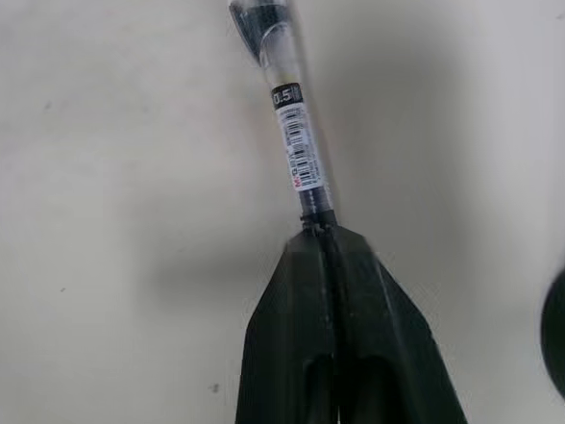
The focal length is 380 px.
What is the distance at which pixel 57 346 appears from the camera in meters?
0.095

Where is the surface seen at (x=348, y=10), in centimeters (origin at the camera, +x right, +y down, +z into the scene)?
(2.0, -6.2, 11.4)

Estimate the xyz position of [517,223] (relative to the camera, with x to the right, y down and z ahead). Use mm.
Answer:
(85, 4, 135)

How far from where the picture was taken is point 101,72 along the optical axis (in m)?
0.099

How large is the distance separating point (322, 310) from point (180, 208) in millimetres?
55

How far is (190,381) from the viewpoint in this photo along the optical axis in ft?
0.331

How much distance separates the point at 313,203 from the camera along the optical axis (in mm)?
97

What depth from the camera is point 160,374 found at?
10.0 centimetres

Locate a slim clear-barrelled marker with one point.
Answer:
(295, 144)

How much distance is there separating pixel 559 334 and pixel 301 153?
0.380ft

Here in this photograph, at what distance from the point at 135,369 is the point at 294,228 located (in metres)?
0.056

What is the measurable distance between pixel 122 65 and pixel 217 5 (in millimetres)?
31

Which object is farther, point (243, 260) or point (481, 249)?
point (481, 249)

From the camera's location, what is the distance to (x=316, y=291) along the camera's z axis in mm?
67

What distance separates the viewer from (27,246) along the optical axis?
9.4 cm

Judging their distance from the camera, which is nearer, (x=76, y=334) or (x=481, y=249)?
(x=76, y=334)

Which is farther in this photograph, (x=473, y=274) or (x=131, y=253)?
(x=473, y=274)

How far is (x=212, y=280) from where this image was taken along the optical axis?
4.10 inches
